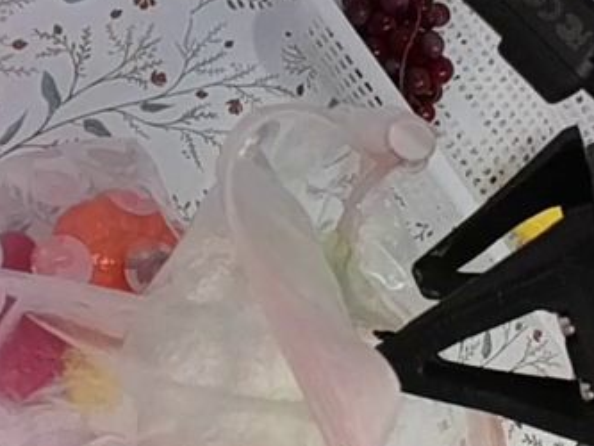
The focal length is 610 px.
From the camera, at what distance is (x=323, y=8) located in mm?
331

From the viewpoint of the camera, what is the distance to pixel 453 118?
0.482m

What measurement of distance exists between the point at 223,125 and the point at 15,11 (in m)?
0.164

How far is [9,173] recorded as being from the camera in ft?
1.094

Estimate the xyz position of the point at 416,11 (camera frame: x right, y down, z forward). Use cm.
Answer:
(8.4, -15.1, 41.0)

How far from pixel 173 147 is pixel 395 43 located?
0.168 meters

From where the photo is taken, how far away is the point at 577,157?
7.07 inches

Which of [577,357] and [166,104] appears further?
[166,104]

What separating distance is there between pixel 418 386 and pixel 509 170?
37.1 centimetres

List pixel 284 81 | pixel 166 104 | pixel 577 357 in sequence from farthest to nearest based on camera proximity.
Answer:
pixel 284 81 > pixel 166 104 > pixel 577 357

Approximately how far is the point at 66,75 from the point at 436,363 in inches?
12.03

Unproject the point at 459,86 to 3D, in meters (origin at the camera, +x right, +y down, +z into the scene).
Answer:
(0.136, -0.114, 0.489)

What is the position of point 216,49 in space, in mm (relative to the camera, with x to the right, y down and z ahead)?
(-57, -121, 412)

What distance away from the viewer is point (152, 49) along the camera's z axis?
1.291 feet

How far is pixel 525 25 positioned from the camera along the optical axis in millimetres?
129

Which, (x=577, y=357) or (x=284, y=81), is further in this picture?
(x=284, y=81)

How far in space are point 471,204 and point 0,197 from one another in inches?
10.74

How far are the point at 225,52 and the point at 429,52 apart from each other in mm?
144

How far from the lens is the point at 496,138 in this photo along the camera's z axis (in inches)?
19.61

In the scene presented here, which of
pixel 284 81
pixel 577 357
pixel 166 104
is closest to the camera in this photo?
pixel 577 357

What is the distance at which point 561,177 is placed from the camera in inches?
7.25

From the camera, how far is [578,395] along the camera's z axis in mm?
147
